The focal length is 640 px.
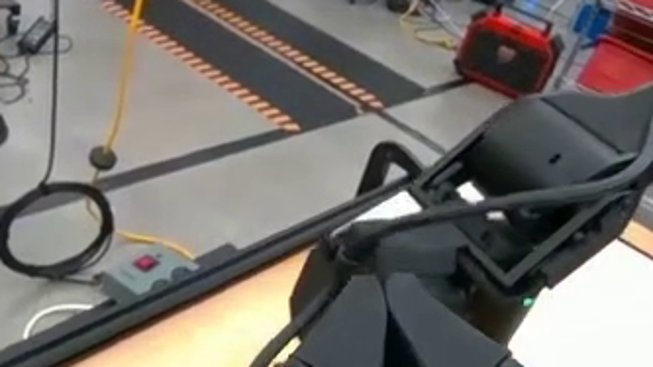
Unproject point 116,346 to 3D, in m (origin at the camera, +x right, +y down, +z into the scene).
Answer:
(-0.158, 0.122, 0.473)

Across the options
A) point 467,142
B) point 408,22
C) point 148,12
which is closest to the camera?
point 467,142

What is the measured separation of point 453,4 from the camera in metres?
4.863

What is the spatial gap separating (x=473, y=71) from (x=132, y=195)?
2.313 m

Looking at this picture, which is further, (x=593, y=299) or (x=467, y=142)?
(x=593, y=299)

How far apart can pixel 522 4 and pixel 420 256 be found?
472.9 cm

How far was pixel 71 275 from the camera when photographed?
1680 millimetres

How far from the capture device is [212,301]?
1.762ft

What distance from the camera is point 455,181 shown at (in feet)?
1.074

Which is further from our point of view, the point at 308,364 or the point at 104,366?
the point at 104,366

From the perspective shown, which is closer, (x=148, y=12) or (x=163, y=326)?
(x=163, y=326)

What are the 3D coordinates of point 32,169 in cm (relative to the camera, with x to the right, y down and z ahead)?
(-94.3, -4.3, 203.1)

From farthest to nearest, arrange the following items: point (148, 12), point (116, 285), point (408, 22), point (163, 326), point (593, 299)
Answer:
point (408, 22), point (148, 12), point (116, 285), point (593, 299), point (163, 326)

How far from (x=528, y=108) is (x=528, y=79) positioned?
3405mm

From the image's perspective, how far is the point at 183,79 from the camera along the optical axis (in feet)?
9.411

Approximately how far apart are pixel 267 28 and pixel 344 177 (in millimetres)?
1476

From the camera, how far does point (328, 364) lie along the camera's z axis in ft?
0.239

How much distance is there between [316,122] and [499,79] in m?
1.319

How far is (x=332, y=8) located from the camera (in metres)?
4.269

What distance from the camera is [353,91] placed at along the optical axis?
3.241 meters

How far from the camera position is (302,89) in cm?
309.6

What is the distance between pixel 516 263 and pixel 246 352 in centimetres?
28.0

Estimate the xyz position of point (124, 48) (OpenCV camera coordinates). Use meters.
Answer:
(-0.941, -0.629, 2.973)
